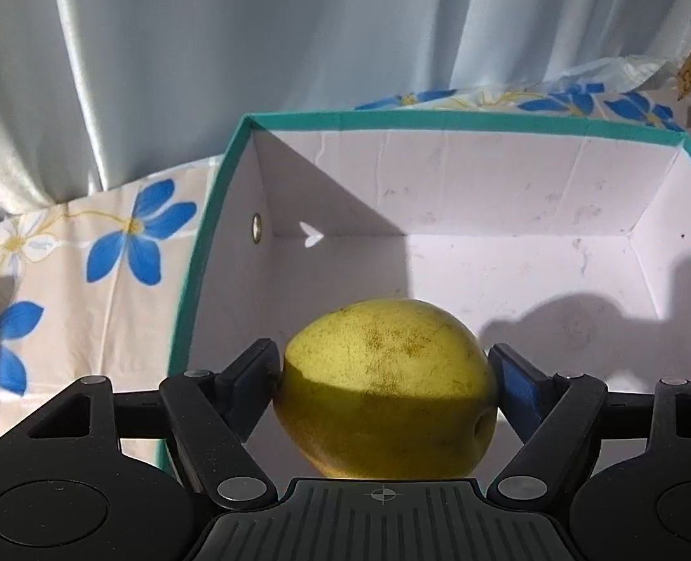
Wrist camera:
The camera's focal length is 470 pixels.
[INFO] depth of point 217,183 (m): 0.229
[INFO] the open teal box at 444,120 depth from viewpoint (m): 0.259
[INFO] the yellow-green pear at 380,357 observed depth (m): 0.118
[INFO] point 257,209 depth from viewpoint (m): 0.300
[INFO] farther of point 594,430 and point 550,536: point 594,430
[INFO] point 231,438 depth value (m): 0.079
